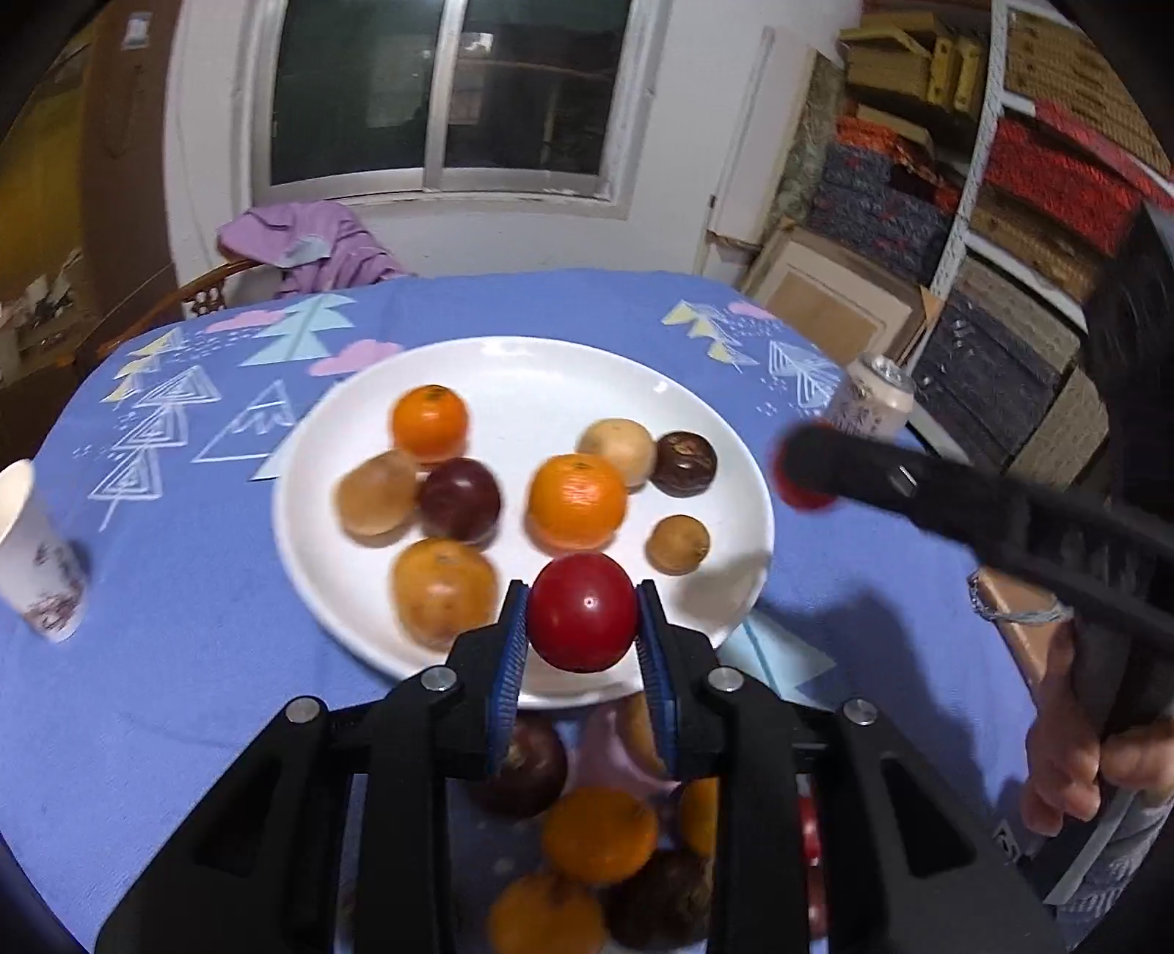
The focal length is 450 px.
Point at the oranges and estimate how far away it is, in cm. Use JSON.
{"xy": [577, 500], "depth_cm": 19.8}
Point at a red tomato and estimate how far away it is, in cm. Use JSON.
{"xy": [584, 613], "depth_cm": 10.7}
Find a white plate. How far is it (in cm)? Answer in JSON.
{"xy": [742, 470], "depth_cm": 25.3}
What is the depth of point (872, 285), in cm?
97.5
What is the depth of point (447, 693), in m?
0.074
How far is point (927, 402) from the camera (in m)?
0.970
